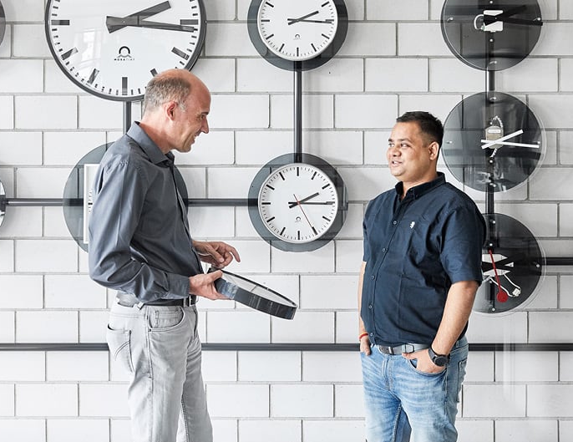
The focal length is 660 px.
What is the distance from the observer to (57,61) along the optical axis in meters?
2.40

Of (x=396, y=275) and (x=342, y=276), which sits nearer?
(x=396, y=275)

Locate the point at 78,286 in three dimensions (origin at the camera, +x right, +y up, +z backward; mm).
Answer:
(-784, -245, -2492)

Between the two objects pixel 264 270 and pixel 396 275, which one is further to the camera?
pixel 264 270

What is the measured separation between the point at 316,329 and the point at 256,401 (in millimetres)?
359

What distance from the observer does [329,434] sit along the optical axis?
2535 millimetres

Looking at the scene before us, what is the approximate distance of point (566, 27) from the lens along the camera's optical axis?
2.47 meters

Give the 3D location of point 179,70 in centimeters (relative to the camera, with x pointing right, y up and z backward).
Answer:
(-31, 43, -192)

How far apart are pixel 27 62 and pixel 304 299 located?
1358 millimetres

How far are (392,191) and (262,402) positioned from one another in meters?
1.01

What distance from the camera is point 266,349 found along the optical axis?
2478 mm

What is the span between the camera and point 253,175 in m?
2.48

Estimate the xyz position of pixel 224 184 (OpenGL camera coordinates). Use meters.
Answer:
(-0.23, 0.14, -2.47)

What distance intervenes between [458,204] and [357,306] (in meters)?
0.78

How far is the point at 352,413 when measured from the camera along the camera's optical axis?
2536mm

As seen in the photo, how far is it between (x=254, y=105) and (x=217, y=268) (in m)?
0.70

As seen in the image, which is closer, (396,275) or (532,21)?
(396,275)

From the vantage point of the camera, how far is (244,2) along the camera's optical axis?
8.01 feet

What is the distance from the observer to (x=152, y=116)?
1.88m

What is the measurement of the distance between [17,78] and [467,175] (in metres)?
1.71

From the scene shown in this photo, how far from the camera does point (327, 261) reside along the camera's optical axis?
2.49 m
